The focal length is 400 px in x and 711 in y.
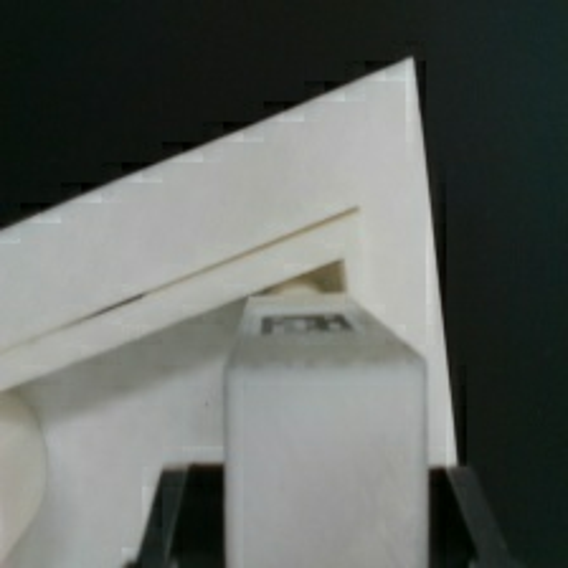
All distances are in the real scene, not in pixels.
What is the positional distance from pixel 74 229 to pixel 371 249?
0.090 meters

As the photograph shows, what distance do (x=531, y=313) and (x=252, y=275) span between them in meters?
0.107

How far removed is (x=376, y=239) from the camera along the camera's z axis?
121 mm

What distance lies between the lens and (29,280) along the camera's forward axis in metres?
0.123

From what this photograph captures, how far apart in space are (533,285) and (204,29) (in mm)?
133

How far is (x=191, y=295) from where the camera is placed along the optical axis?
123 mm

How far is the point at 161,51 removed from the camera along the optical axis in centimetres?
14.5

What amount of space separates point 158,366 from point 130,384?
0.45 inches

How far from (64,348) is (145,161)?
4.7 centimetres

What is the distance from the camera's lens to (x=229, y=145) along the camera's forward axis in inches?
4.69

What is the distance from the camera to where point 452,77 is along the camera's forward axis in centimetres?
14.5

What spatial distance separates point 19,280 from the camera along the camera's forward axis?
0.402ft

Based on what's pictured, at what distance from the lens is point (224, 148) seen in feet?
0.391

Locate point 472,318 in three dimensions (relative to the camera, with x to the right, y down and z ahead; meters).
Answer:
(0.070, 0.008, 0.152)

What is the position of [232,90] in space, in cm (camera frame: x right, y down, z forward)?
(-2.0, -3.9, 14.6)

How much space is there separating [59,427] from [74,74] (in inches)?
2.93

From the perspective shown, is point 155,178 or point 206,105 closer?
point 155,178

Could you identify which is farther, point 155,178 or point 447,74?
point 447,74

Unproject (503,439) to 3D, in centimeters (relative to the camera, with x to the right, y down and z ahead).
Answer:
(8.3, 3.5, 15.6)

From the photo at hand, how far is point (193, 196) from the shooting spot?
0.120 m

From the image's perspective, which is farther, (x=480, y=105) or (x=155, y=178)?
(x=480, y=105)
